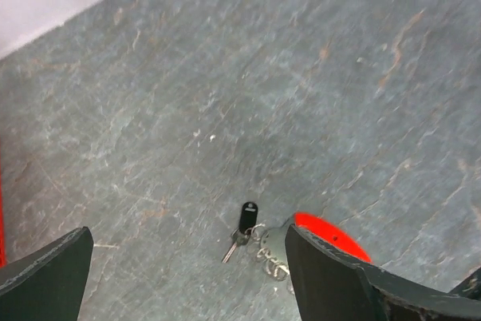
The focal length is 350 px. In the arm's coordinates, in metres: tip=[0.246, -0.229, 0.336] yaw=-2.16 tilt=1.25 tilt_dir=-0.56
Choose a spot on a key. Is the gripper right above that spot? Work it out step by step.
Key: pixel (250, 208)
Where the gripper would land: (212, 296)
Offset right in the picture ~ 0.055 m
Offset up in the picture ~ 0.116 m
Picture right, in the arm's axes = (cos(yaw), sin(yaw)) = (cos(-2.16), sin(-2.16)) = (-0.556, -0.831)
Picture up, in the arm's axes = (-sin(yaw), cos(yaw)) = (0.831, -0.556)
Move = offset right * picture right + offset up * picture up = 0.055 * (-0.556, -0.831) + 0.116 * (0.831, -0.556) = (0.066, -0.110) m
Target = tip + move = (0.246, -0.229) + (0.066, -0.110) = (0.312, -0.339) m
Distance to move = sqrt(0.066**2 + (-0.110)**2) = 0.128 m
Lined up (within 0.02 m)? 0.128 >= 0.02, so no
